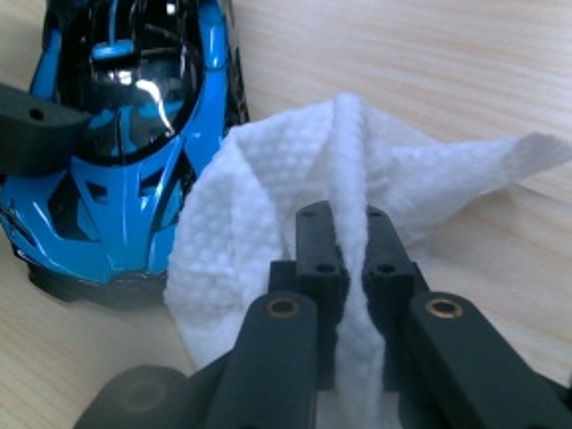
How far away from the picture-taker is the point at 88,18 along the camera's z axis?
13.5 centimetres

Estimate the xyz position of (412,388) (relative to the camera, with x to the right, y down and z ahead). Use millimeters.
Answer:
(20, 27, 67)

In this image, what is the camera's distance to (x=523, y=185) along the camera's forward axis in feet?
0.41

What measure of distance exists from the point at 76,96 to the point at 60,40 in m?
0.03

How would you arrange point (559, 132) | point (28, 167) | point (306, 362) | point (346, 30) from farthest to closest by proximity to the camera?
point (346, 30) > point (559, 132) > point (28, 167) > point (306, 362)

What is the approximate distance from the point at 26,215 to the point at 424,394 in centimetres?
9.9

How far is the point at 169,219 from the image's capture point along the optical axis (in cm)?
10.5

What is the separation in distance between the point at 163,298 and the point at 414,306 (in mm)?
75

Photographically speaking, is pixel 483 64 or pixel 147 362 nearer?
pixel 147 362

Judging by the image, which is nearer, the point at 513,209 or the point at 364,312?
the point at 364,312

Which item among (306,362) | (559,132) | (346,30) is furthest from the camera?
(346,30)

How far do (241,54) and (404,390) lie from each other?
140mm

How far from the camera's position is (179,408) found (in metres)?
0.05

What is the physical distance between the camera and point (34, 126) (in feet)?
0.32

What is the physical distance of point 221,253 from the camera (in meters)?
0.09

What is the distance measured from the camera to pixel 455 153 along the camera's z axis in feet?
0.32

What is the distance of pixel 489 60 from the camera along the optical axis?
15.4 centimetres

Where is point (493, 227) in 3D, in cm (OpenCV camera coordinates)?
(5.9, 0.4, 12.0)

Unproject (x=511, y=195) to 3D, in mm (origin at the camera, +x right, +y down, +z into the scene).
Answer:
(66, -6, 124)

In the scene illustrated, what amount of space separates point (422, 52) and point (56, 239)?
13.7 cm

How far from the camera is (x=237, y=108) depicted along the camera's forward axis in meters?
0.13

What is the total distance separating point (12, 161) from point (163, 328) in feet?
0.18
